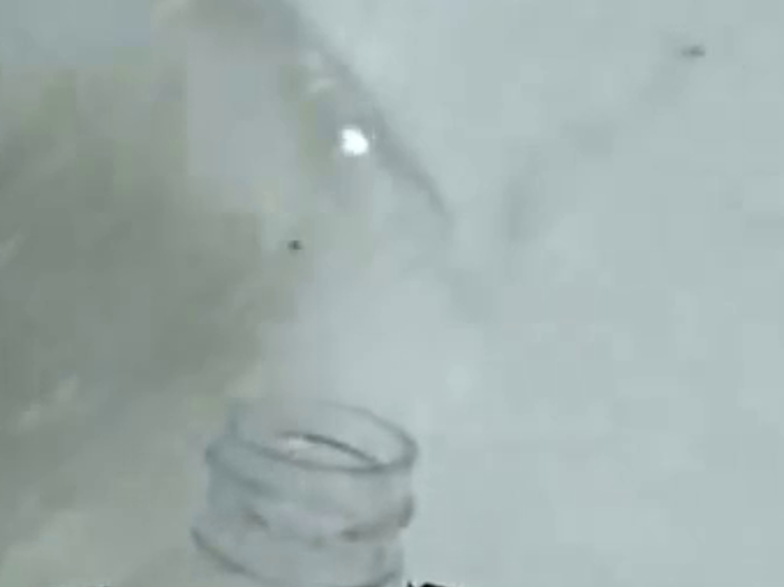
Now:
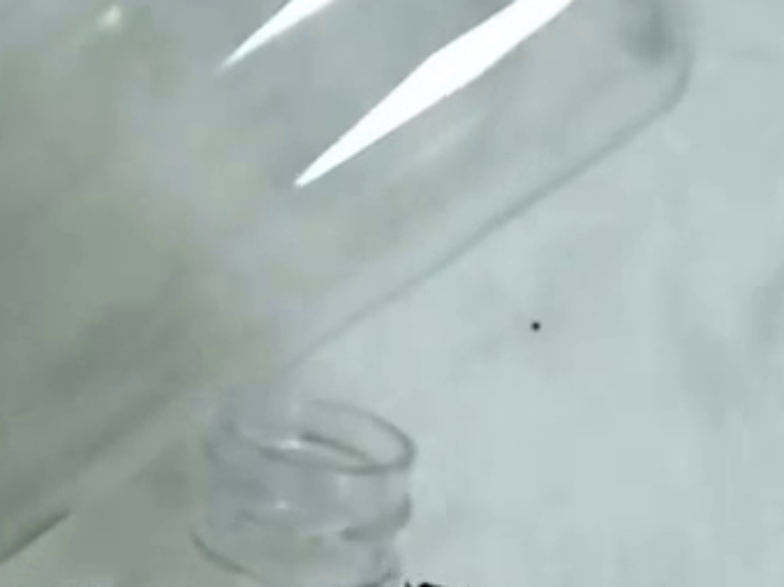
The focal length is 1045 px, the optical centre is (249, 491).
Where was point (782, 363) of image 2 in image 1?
[550, 258]
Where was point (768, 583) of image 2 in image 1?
[568, 469]
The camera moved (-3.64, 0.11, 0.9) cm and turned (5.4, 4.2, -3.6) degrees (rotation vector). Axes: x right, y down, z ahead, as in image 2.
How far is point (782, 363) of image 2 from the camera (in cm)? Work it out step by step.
In image 1: (550, 258)
Lens distortion: small
Corrected for the turn = (550, 258) rotated by (-5.4, -4.2, 3.6) degrees = (475, 379)
Disparity in x = 475 - 782 = -307 px
Pixels from centre = 475 - 249 = 226 px
Depth = (focal length × move right - pixels from centre × move ahead) / disparity = (1045 × (-3.64) - 226 × 0.9) / (-307) = (-3803.8 - 203.4) / (-307) = -4007.2 / (-307) = 13.1 cm
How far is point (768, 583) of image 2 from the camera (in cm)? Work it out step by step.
In image 1: (568, 469)
Lens distortion: small
Corrected for the turn = (568, 469) rotated by (-5.4, -4.2, 3.6) degrees = (485, 584)
Disparity in x = 485 - 768 = -283 px
Pixels from centre = 485 - 249 = 236 px
Depth = (focal length × move right - pixels from centre × move ahead) / disparity = (1045 × (-3.64) - 236 × 0.9) / (-283) = (-3803.8 - 212.4) / (-283) = -4016.2 / (-283) = 14.2 cm
